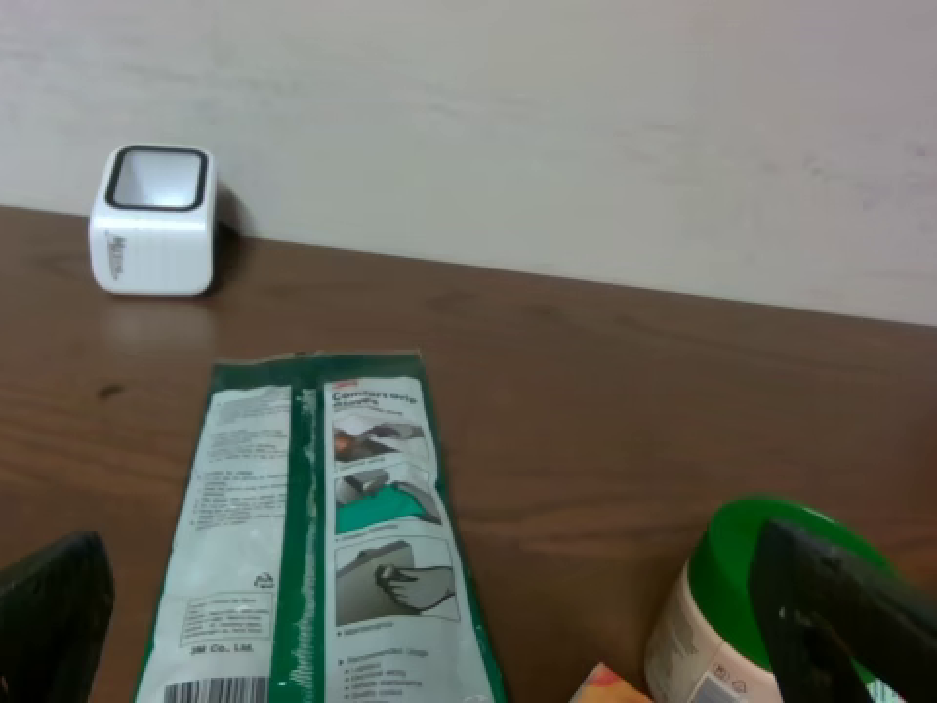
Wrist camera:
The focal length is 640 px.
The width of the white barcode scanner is 9.0 centimetres.
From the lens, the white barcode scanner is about 47.2 centimetres away.
